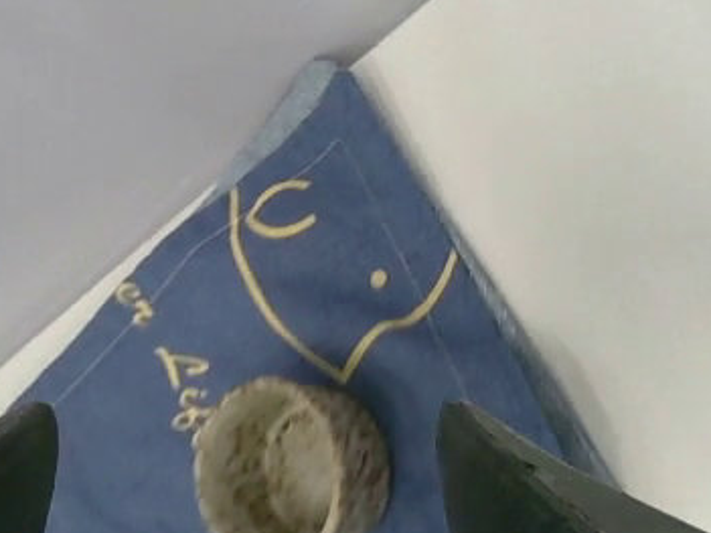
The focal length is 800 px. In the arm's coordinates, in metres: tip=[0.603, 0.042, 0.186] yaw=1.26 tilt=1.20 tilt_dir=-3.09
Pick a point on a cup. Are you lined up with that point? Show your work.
Cup: at (290, 477)
Going straight down, the gripper lands at: (565, 436)
Error right in the image ≈ -0.108 m
Error up in the image ≈ -0.015 m
Image right, in the arm's axes = (cos(yaw), sin(yaw)) = (cos(1.26), sin(1.26)) = (0.306, 0.952)
Image up, in the arm's axes = (-sin(yaw), cos(yaw)) = (-0.952, 0.306)
Move = error right · image right + error up · image up = -0.108 · (0.306, 0.952) + (-0.015) · (-0.952, 0.306) = (-0.019, -0.107) m
Goal = tip + move = (0.603, 0.042) + (-0.019, -0.107) = (0.584, -0.065) m
Length of the move = √((-0.019)² + (-0.107)²) = 0.109 m
Lined up (within 0.02 m)? 0.109 ≥ 0.02, so no
